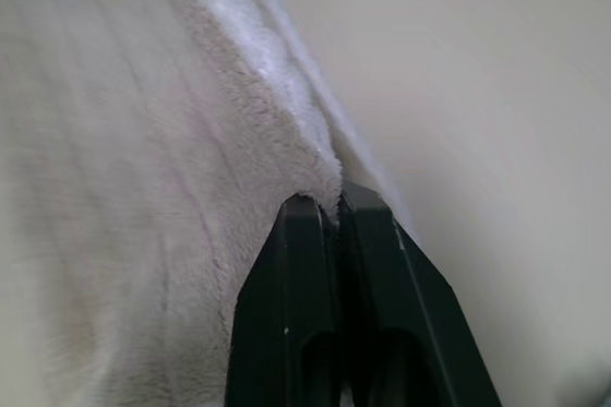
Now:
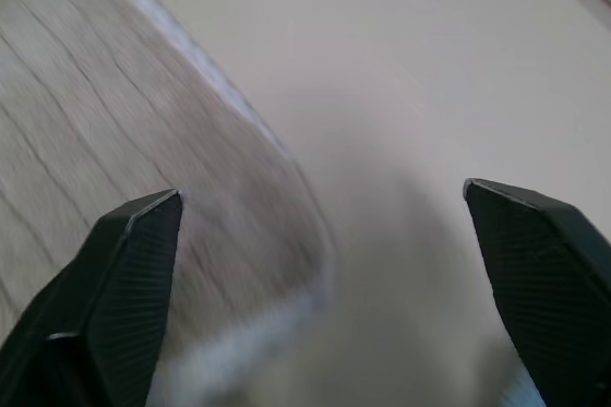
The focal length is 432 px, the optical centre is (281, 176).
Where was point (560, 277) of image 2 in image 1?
on the gripper
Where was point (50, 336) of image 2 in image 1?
on the gripper
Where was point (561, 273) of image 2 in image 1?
on the gripper
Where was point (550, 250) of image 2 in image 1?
on the gripper
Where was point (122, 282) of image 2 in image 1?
on the gripper
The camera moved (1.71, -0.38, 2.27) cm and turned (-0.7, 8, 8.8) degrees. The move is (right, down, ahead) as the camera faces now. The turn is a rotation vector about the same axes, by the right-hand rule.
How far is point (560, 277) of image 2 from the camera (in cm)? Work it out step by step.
Same point in image 1: it moves with the camera, so can't triangulate
Depth by eye ~ 6.7 cm
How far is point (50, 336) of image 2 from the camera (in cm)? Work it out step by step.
Same point in image 1: it moves with the camera, so can't triangulate
Depth by eye ~ 5.7 cm
